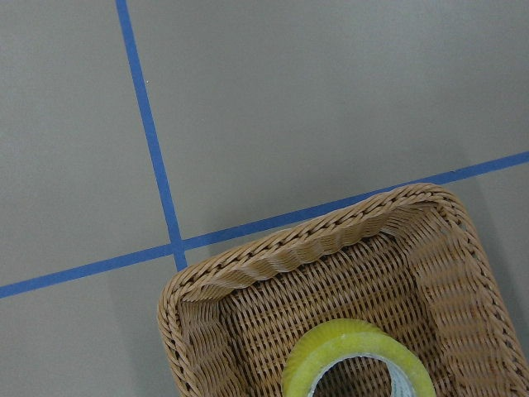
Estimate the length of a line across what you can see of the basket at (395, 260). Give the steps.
True size ≈ 24.9 cm
Opposite edges: (164, 290), (498, 290)
Apparent size = 498 − 164 = 334 px
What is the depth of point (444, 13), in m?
0.388
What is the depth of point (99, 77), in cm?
37.4
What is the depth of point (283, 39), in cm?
38.2
